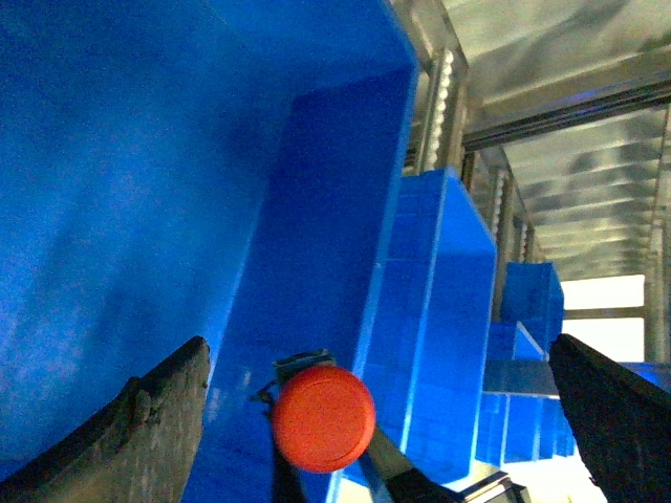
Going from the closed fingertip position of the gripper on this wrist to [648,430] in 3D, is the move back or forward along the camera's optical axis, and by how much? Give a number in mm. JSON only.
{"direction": "back", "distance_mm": 30}

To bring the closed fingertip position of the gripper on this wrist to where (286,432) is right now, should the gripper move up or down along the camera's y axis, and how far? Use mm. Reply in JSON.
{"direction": "down", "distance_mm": 37}

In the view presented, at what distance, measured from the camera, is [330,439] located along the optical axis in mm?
139

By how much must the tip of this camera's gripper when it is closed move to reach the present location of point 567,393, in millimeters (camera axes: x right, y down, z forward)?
(44, 10, -8)

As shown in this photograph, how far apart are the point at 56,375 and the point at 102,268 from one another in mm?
75

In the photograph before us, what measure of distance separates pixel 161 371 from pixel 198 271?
28.6cm

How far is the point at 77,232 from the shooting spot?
0.924ft

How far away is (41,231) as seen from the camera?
26.4 cm

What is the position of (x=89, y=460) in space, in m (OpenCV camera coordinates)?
(-0.039, 0.032, 0.066)

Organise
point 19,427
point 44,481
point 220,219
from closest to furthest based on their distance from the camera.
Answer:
point 44,481 < point 19,427 < point 220,219

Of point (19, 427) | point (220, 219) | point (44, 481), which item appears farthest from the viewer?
point (220, 219)

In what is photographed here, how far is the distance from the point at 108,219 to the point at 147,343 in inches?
3.85

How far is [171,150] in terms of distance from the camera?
342 mm

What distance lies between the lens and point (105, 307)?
0.972ft

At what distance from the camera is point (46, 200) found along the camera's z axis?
0.267m

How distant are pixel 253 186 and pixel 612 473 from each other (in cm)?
37.4

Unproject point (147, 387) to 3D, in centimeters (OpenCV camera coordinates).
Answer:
(-3.7, 2.6, 8.3)

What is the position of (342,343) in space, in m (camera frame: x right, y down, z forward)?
(0.005, 0.064, 0.307)

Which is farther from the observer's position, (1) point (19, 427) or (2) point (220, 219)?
(2) point (220, 219)

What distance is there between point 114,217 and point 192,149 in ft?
0.303

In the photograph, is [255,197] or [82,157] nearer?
[82,157]

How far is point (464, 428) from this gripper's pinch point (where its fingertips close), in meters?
0.620

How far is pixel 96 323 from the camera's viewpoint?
11.44 inches

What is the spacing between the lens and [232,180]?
39.3 centimetres

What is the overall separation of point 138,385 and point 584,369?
0.302ft

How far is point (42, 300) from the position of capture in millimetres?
264
